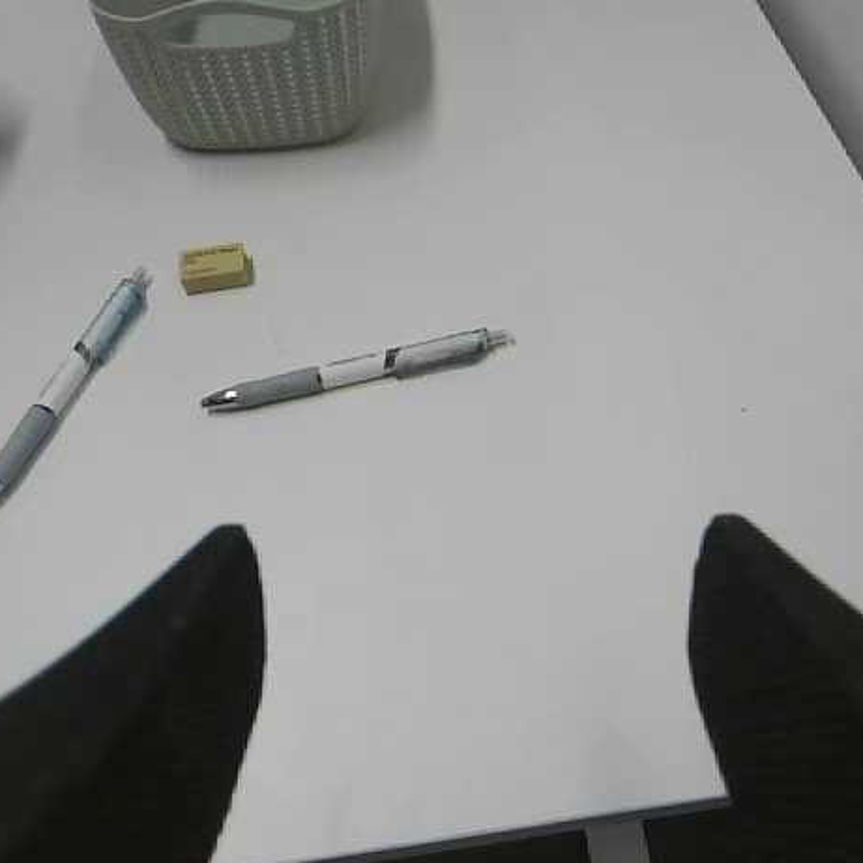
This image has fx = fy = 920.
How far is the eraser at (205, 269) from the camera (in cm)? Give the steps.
Real span ≈ 3.5 cm
Edge pixels: (180, 274), (250, 262)
Span in the image = √((250 - 180)² + (274 - 262)²) = 71 px
Distance = focal length · real span / span in the image = 920 · 3.5 / 71 = 45.4 cm
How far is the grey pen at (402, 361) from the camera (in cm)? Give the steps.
Real span ≈ 14.7 cm
Edge pixels: (204, 407), (512, 337)
Span in the image = √((512 - 204)² + (407 - 337)²) = 316 px
Distance = focal length · real span / span in the image = 920 · 14.7 / 316 = 42.8 cm
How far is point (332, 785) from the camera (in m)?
0.321
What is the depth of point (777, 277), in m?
0.465
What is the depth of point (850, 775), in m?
0.076
